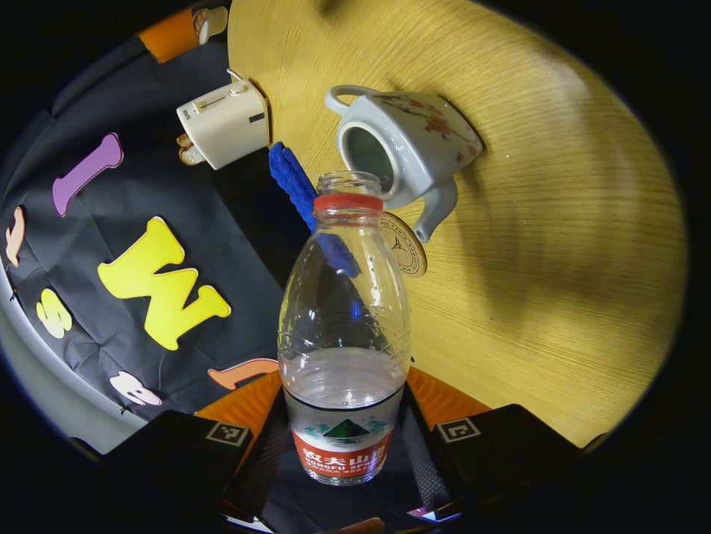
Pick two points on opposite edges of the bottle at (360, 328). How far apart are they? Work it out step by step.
True size ≈ 5.1 cm
Endpoints: (278, 328), (409, 328)
Size in the image = 409 − 278 = 131 px
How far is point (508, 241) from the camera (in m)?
0.145
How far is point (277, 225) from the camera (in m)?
0.536
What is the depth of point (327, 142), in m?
0.278
